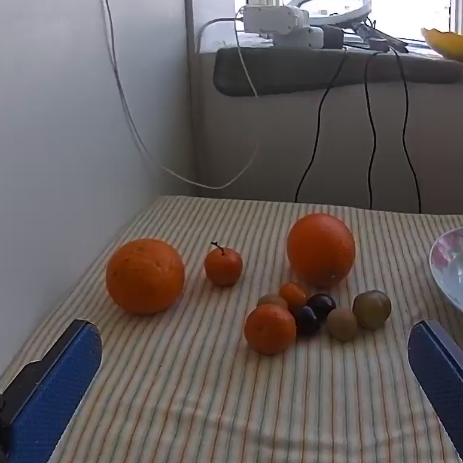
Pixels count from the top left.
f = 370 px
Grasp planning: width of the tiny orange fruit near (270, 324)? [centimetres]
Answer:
3.9 cm
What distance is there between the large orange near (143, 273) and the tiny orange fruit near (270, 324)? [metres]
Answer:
0.114 m
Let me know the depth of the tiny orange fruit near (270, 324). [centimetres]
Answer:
26.5 cm
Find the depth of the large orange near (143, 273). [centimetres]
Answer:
29.7 cm
